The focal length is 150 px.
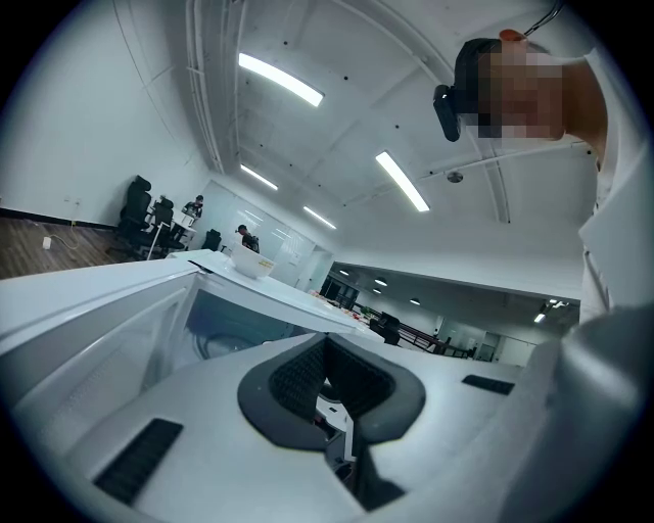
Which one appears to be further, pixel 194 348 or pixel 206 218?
pixel 206 218

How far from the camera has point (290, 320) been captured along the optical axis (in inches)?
10.32

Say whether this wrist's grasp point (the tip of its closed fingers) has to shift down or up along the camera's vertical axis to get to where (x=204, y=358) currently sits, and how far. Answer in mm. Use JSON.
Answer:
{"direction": "down", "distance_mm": 166}

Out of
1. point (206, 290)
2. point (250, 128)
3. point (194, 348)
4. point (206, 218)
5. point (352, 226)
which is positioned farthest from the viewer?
point (352, 226)

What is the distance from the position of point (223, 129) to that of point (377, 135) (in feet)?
12.889

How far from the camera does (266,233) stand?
16.834 feet

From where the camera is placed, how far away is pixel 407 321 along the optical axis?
23.465 feet

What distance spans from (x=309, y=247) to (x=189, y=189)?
445.5 centimetres

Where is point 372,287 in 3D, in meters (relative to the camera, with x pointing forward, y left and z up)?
(6.827, -2.108, -1.329)

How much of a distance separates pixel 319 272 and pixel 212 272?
5745mm

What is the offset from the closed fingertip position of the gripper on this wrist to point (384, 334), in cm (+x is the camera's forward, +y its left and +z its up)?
(170.6, -75.0, -93.6)

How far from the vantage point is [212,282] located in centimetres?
19.6

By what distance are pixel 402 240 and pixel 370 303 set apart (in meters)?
4.265

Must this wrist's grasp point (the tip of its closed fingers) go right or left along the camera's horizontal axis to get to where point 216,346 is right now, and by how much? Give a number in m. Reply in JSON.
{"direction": "left", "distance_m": 0.287}

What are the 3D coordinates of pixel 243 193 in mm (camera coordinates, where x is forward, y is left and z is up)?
(4732, 2850, 2250)

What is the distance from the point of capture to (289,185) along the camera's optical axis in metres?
5.141

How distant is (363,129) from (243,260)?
3.142m

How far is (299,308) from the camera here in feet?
0.908

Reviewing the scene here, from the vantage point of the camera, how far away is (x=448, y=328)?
261.05 inches

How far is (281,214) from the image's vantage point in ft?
17.472

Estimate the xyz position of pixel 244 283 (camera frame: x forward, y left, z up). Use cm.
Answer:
(23.6, 13.4, -4.1)

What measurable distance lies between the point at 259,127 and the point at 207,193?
9.143ft

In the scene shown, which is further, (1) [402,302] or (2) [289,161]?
(1) [402,302]

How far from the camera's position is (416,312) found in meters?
7.264

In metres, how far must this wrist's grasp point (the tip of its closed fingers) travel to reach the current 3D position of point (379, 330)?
2.127

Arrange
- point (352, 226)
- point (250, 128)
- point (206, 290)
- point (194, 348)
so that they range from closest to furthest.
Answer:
1. point (206, 290)
2. point (194, 348)
3. point (250, 128)
4. point (352, 226)

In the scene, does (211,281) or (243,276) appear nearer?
(211,281)
